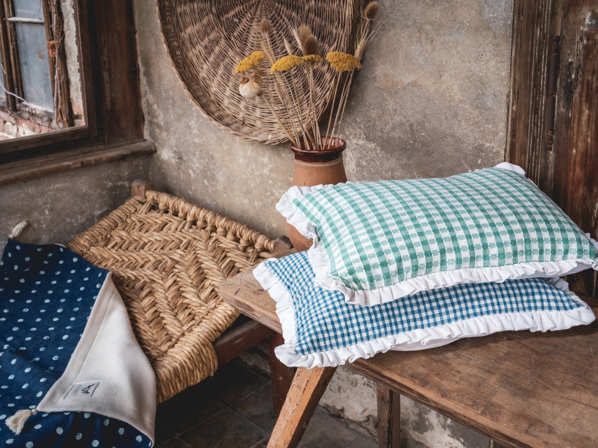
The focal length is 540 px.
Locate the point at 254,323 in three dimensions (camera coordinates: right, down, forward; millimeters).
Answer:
(-145, 321, 1719)

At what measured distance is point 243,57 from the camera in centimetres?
185

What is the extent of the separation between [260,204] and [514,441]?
4.47 feet

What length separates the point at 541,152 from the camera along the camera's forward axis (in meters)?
1.26

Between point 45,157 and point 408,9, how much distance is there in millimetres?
1512

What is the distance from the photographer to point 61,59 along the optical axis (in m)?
2.30

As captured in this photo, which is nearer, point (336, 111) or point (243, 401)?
point (336, 111)

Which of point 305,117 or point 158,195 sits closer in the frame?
point 305,117

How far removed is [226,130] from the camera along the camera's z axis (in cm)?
185

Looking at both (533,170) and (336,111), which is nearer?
(533,170)

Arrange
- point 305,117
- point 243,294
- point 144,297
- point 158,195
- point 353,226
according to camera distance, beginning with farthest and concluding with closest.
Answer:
point 158,195 > point 144,297 > point 305,117 > point 243,294 > point 353,226

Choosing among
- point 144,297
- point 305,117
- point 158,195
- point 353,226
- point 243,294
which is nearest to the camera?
point 353,226

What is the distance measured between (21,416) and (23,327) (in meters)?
0.51

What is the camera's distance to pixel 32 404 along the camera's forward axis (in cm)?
132

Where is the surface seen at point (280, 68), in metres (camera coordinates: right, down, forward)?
(-0.04, -0.34, 1.17)

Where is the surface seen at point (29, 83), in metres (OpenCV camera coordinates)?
(-1.41, -0.74, 2.78)

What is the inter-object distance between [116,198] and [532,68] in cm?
176

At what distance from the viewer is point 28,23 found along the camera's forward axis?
2.55m

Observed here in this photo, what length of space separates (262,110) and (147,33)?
753mm

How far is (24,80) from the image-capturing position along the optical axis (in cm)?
280

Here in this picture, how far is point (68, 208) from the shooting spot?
2.20 metres

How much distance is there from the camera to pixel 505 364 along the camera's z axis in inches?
36.7

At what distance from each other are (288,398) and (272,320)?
169 millimetres
